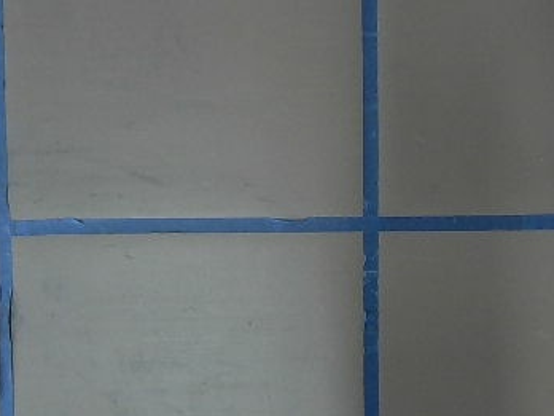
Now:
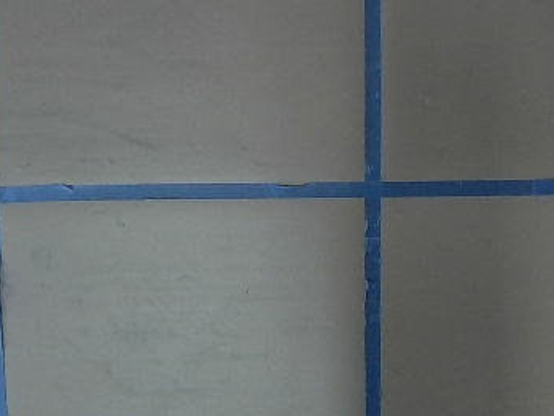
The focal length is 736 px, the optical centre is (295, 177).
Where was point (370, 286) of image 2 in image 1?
[368, 317]
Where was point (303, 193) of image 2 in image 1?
[303, 227]
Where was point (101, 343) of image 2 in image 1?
[107, 372]
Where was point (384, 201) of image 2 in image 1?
[381, 235]
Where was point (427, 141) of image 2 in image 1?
[422, 177]
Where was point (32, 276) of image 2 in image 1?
[42, 307]
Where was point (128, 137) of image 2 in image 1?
[136, 174]
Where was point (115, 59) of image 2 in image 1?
[125, 99]
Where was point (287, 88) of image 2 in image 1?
[289, 127]
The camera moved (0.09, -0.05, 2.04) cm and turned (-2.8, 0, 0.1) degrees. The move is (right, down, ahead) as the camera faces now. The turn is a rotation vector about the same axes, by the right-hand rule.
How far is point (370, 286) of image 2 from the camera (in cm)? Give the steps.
Same point in image 1: (368, 317)
Lens distortion: small
Without the rotation = (368, 317) rotated by (2.8, 0, -0.1) degrees = (368, 280)
Parallax in y = 280 - 286 = -6 px, too small to triangulate
Depth by eye ≈ 45.4 cm
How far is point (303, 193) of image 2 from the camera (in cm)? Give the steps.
Same point in image 1: (303, 227)
Lens distortion: small
Without the rotation = (303, 227) rotated by (2.8, 0, -0.1) degrees = (303, 191)
Parallax in y = 191 - 193 = -2 px, too small to triangulate
Depth by eye ≈ 45.0 cm
